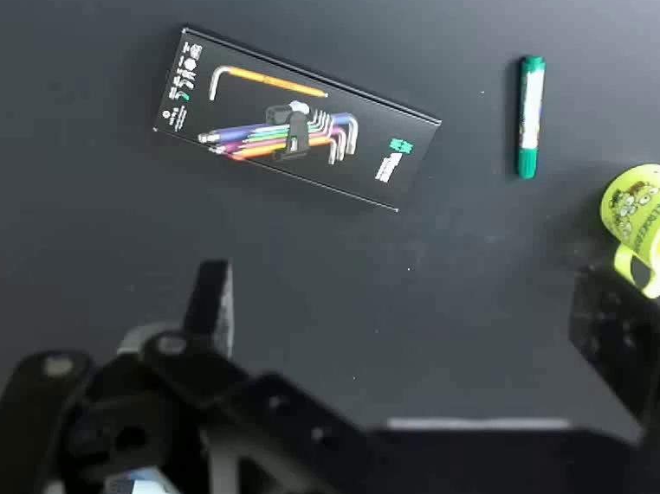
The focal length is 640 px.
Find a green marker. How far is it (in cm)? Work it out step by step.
Position in the image: (531, 62)
Edge pixels: (523, 177), (534, 57)
Size in the image = sqrt((534 - 523)^2 + (177 - 57)^2) = 121 px
True size: about 11.8 cm
Depth = focal length * true size / size in the image = 640 * 11.8 / 121 = 62.4 cm
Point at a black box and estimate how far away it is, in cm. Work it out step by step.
Position in the image: (273, 116)
Edge pixels: (167, 77), (418, 169)
Size in the image = sqrt((418 - 167)^2 + (169 - 77)^2) = 267 px
True size: about 24.3 cm
Depth = focal length * true size / size in the image = 640 * 24.3 / 267 = 58.2 cm
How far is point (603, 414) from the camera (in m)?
0.79
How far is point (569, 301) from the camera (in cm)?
71.3
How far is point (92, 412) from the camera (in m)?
0.10
